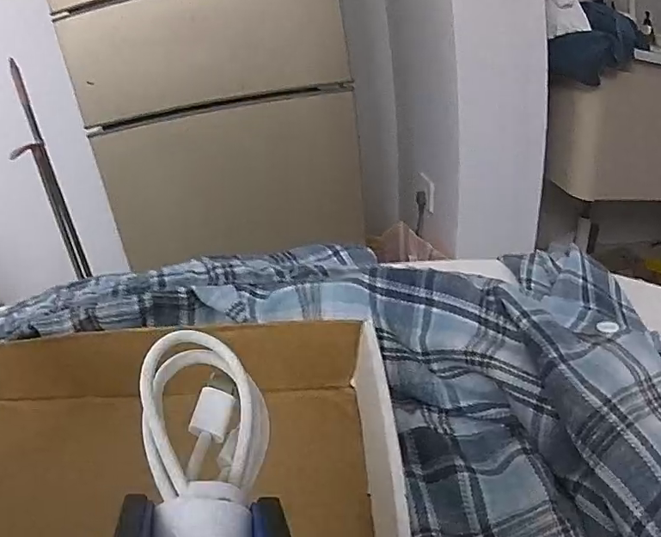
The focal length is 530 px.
distance pixel (453, 75) and pixel (338, 82)
Answer in centimeters. Reply in plain English.
Answer:
Estimated: 31.0 centimetres.
How far away does pixel (338, 82) sit from the point where this was shot in centimeters? Reply in plain English.
Answer:
99.0 centimetres from the camera.
How far does the camera sit from pixel (289, 504) in centimeters? Reply in plain English.
Answer:
19.9 centimetres.
